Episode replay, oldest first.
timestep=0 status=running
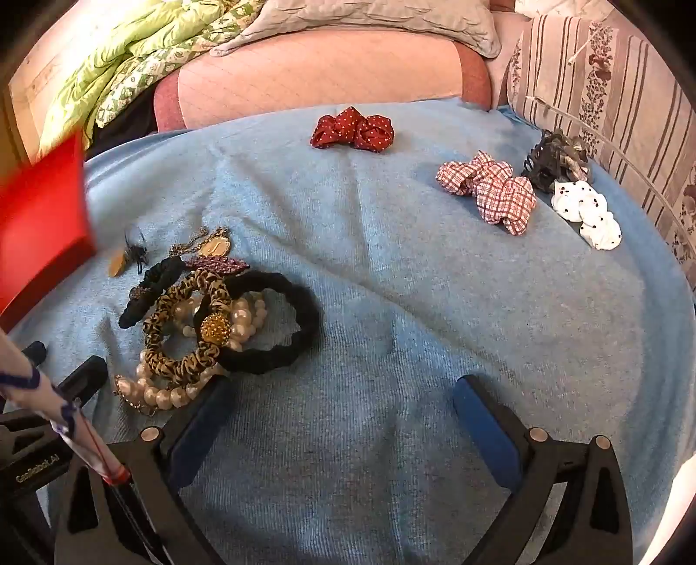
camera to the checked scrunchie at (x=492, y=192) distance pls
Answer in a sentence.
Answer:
The distance from the camera to the checked scrunchie at (x=492, y=192) is 0.163 m.
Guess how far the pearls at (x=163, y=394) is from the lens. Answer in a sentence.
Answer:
From the lens, the pearls at (x=163, y=394) are about 0.098 m away.
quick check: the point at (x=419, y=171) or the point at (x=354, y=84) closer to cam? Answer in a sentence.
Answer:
Out of the point at (x=419, y=171) and the point at (x=354, y=84), closest to the camera is the point at (x=419, y=171).
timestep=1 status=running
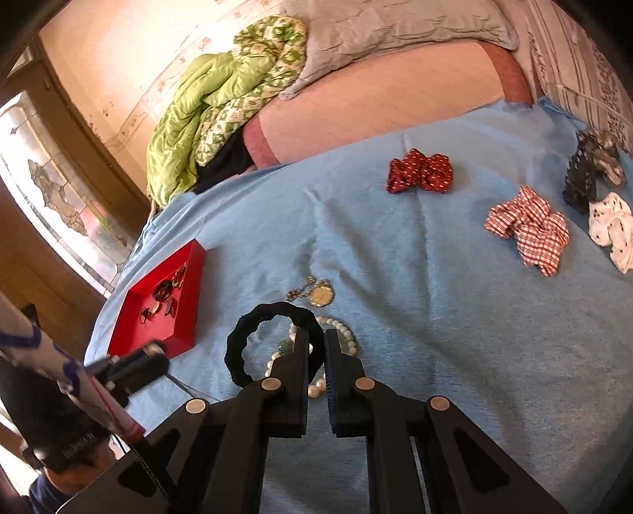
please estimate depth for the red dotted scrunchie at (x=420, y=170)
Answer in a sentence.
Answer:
Judging by eye, the red dotted scrunchie at (x=420, y=170) is 0.256 m from the camera.
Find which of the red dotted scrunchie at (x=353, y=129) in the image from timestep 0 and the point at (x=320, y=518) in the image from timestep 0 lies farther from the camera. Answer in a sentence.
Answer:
Of the red dotted scrunchie at (x=353, y=129) in the image from timestep 0 and the point at (x=320, y=518) in the image from timestep 0, the one with the larger depth is the red dotted scrunchie at (x=353, y=129) in the image from timestep 0.
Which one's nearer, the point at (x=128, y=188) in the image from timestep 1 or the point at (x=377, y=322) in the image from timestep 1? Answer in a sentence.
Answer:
Between the point at (x=128, y=188) in the image from timestep 1 and the point at (x=377, y=322) in the image from timestep 1, the one that comes first in depth is the point at (x=377, y=322) in the image from timestep 1.
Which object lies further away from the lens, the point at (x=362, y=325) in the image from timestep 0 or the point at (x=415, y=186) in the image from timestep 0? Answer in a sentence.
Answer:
When the point at (x=362, y=325) in the image from timestep 0 and the point at (x=415, y=186) in the image from timestep 0 are compared by camera distance, the farther is the point at (x=415, y=186) in the image from timestep 0.
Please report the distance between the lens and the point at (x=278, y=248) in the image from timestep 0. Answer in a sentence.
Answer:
The depth of the point at (x=278, y=248) in the image from timestep 0 is 0.160 m.
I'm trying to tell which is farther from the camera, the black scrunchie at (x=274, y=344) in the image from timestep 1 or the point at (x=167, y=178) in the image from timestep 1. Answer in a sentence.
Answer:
Measured from the camera, the farther of the black scrunchie at (x=274, y=344) in the image from timestep 1 and the point at (x=167, y=178) in the image from timestep 1 is the point at (x=167, y=178) in the image from timestep 1.
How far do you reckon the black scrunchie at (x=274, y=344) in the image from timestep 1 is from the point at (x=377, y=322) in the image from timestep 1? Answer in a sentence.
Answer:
The black scrunchie at (x=274, y=344) in the image from timestep 1 and the point at (x=377, y=322) in the image from timestep 1 are 0.101 m apart.
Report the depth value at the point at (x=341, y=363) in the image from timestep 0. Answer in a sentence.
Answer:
The distance between the camera and the point at (x=341, y=363) in the image from timestep 0 comes out to 0.115 m.
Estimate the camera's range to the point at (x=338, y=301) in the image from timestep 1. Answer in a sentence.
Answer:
The point at (x=338, y=301) in the image from timestep 1 sits 0.228 m from the camera.
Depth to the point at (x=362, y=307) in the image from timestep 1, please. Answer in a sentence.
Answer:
From where the picture was taken, the point at (x=362, y=307) in the image from timestep 1 is about 0.208 m away.
